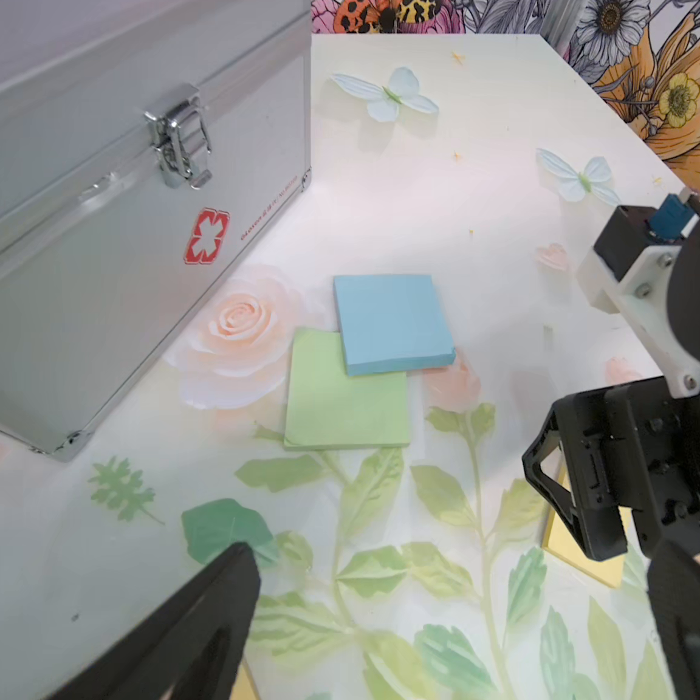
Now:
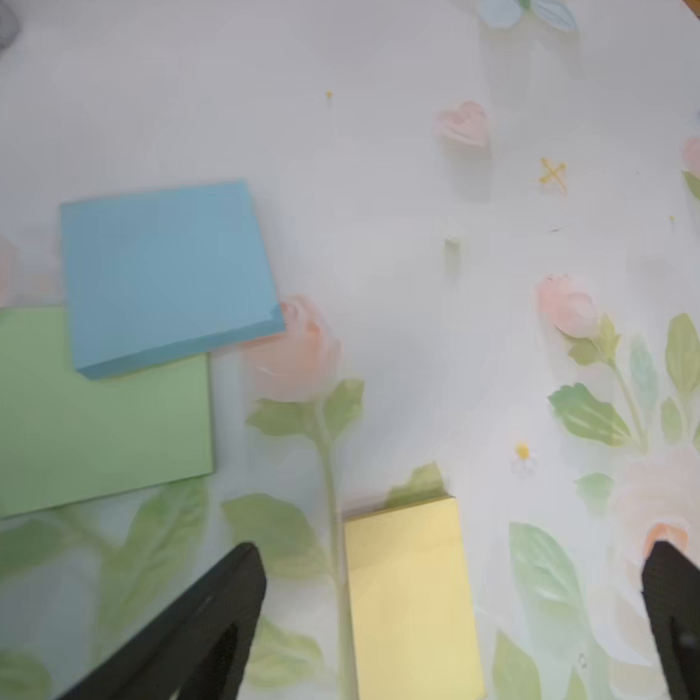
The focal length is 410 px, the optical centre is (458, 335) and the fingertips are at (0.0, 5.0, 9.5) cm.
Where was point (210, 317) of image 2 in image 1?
[417, 347]
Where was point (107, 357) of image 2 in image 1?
[363, 361]
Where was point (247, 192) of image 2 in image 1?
[431, 281]
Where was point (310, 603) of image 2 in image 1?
[463, 544]
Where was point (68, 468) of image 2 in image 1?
[328, 427]
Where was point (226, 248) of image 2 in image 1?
[424, 310]
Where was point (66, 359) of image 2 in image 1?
[339, 360]
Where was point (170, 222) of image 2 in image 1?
[393, 292]
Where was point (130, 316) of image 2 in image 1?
[376, 340]
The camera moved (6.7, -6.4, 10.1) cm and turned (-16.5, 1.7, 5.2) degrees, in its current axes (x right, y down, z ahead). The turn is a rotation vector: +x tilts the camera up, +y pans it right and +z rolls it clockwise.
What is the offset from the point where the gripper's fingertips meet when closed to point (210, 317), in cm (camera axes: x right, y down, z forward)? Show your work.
In image 1: (417, 347)
Lens distortion: small
With the camera's turn undone = (417, 347) rotated by (16.5, -1.7, -5.2) degrees = (399, 231)
Disparity in x = 399 - 210 = 189 px
Pixels from centre = 399 - 458 = -59 px
Depth = (focal length * move right - pixels from centre * move ahead) / disparity = (410 * 6.7 - (-59) * 10.1) / 189 = (2747 - (-595.9)) / 189 = 3342.9 / 189 = 17.7 cm
Right of the camera = (x - centre x) * depth / focal length = (210 - 458) * 17.7 / 410 = -10.7 cm
Down from the camera = (y - centre y) * depth / focal length = (317 - 335) * 17.7 / 410 = -0.8 cm
Offset = (right, down, depth) - fingertips = (-10.7, -0.8, 17.7) - (0.0, 5.0, 9.5) = (-10.7, -5.8, 8.2) cm
Between the fingers? no
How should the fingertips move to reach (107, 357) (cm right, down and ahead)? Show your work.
In image 1: (363, 361)
Lens distortion: small
With the camera's turn undone = (363, 361) rotated by (16.5, -1.7, -5.2) degrees = (345, 251)
Disparity in x = 345 - 107 = 238 px
Pixels from centre = 345 - 458 = -113 px
Depth = (focal length * move right - pixels from centre * move ahead) / disparity = (410 * 6.7 - (-113) * 10.1) / 238 = (2747 - (-1141.3)) / 238 = 3888.3 / 238 = 16.3 cm
Right of the camera = (x - centre x) * depth / focal length = (107 - 458) * 16.3 / 410 = -14.0 cm
Down from the camera = (y - centre y) * depth / focal length = (357 - 335) * 16.3 / 410 = 0.9 cm
Offset = (right, down, depth) - fingertips = (-14.0, 0.9, 16.3) - (0.0, 5.0, 9.5) = (-14.0, -4.1, 6.8) cm
Between the fingers? no
